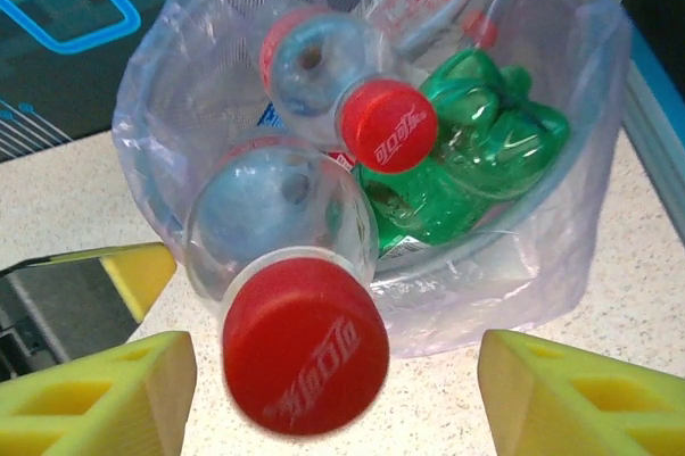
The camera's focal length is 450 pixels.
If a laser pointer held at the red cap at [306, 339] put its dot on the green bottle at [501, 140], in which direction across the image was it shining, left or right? right
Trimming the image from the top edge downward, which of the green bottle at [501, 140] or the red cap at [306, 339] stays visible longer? the red cap
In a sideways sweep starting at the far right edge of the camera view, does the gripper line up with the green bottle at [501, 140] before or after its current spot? before
